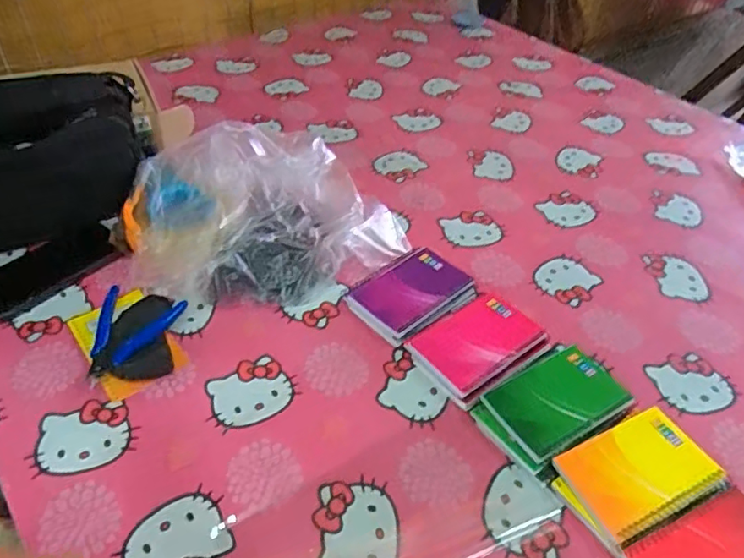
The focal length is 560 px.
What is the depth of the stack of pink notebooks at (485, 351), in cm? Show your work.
Edge pixels: (431, 378), (522, 312)
True size ≈ 12.1 cm
Size in the image = √((522 - 431)² + (378 - 312)²) = 112 px
Distance = focal length × true size / size in the image = 560 × 12.1 / 112 = 60.5 cm
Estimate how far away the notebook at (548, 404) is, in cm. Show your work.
Edge pixels: (507, 432), (606, 368)
True size ≈ 11.6 cm
Size in the image = √((606 - 507)² + (432 - 368)²) = 118 px
Distance = focal length × true size / size in the image = 560 × 11.6 / 118 = 55.1 cm
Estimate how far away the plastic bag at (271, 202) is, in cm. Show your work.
Edge pixels: (136, 220), (404, 231)
True size ≈ 33.8 cm
Size in the image = √((404 - 136)² + (231 - 220)²) = 268 px
Distance = focal length × true size / size in the image = 560 × 33.8 / 268 = 70.6 cm
